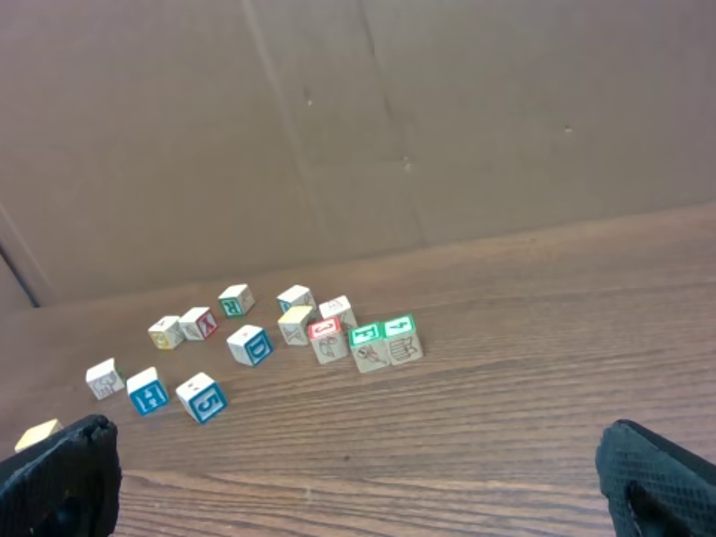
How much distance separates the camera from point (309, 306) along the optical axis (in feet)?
1.712

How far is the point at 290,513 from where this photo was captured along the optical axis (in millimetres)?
326

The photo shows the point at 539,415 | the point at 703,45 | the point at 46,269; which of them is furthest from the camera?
the point at 46,269

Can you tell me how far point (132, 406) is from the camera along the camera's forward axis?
20.28 inches

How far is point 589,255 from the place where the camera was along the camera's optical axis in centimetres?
49.9

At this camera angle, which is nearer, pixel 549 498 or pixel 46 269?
pixel 549 498

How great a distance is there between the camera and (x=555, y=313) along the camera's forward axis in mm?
429

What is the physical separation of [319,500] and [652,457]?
0.288 meters

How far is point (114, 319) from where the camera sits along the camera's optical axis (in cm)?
77.2

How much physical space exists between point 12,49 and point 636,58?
0.844 m

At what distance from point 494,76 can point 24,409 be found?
2.222 ft

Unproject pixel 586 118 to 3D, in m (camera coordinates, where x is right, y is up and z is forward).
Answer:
(0.251, 0.164, 0.521)

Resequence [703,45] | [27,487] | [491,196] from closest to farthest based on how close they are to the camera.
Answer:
[27,487], [703,45], [491,196]

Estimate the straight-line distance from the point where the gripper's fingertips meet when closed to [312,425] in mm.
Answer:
320

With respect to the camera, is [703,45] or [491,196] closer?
[703,45]

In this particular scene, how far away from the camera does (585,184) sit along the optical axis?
0.553 metres

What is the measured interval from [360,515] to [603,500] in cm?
14.5

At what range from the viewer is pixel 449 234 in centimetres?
63.6

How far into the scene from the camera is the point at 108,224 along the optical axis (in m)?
0.837

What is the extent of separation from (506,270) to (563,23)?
0.858ft

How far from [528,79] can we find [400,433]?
15.64 inches

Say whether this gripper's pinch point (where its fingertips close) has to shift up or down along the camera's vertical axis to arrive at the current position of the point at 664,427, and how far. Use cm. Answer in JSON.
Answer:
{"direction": "down", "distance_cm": 6.4}

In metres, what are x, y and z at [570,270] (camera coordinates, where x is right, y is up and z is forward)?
(0.216, -0.002, 0.484)

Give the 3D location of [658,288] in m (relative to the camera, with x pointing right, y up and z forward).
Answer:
(0.262, -0.018, 0.413)

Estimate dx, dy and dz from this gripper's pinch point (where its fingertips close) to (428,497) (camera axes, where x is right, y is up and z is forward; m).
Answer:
(0.042, -0.109, 0.207)

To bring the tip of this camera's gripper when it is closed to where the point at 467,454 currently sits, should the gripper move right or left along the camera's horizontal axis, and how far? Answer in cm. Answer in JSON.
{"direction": "right", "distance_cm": 7.2}

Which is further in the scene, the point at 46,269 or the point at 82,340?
the point at 46,269
